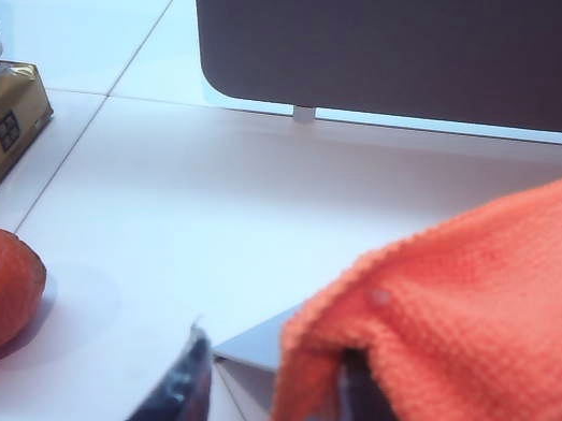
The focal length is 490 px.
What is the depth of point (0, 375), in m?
0.283
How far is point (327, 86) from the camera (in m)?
0.467
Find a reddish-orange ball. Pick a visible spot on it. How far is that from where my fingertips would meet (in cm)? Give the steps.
Where the fingertips would meet: pixel (273, 359), depth ~ 9.5 cm
Reddish-orange ball: pixel (0, 286), depth ~ 26.2 cm
Forward = object depth - fingertip depth = 26.2 - 9.5 = 16.7 cm
Right of the fingertips ~ -16.2 cm
Down from the fingertips ~ 2.7 cm
Straight-line distance = sqrt(forward**2 + right**2 + down**2) = sqrt(16.7**2 + (-16.2)**2 + 2.7**2) = 23.4 cm
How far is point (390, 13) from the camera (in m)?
0.416
